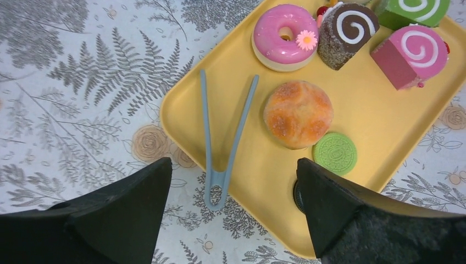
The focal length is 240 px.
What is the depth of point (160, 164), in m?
0.13
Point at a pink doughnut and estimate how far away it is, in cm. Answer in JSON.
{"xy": [280, 37], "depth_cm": 23.4}
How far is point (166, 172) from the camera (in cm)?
13.5
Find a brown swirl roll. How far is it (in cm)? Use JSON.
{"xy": [347, 27], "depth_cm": 23.1}
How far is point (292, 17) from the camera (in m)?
0.23
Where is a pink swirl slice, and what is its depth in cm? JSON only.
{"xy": [415, 55], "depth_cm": 22.9}
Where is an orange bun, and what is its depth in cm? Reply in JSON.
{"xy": [298, 114], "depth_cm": 21.4}
